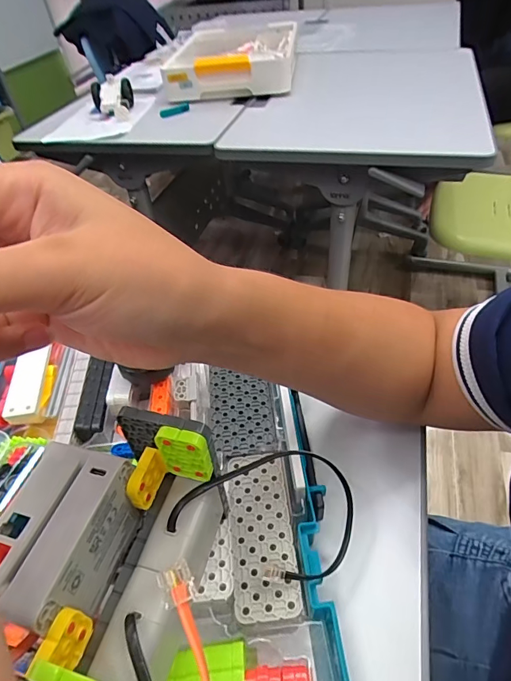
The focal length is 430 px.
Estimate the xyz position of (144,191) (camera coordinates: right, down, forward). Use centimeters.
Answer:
(-25.5, -34.3, 98.1)

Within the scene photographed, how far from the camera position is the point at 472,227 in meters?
0.997

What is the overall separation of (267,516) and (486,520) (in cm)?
81.3

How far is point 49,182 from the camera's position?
0.491 ft

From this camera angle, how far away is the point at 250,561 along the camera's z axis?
25.6 centimetres

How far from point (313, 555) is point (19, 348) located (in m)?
0.204

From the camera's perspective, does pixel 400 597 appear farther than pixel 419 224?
No

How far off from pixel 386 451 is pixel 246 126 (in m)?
0.900

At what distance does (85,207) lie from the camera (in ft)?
0.501

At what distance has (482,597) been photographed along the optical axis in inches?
15.06

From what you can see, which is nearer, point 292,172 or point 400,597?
point 400,597

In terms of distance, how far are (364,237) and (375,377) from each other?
1413mm

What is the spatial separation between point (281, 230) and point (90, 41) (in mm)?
902

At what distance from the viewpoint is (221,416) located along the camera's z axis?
0.345m

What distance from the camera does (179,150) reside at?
826 millimetres

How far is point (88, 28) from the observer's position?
4.582 ft

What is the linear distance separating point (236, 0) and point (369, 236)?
1058mm

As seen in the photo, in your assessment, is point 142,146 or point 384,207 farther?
point 384,207

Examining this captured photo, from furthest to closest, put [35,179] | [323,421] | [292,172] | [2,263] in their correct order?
[292,172] → [323,421] → [35,179] → [2,263]

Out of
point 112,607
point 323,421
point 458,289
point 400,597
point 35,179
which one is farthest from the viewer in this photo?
point 458,289

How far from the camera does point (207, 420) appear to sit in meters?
0.344

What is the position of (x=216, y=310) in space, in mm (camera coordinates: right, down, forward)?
(-16, -13, 176)

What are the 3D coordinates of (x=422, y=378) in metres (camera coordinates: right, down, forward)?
(0.114, 0.026, 0.291)
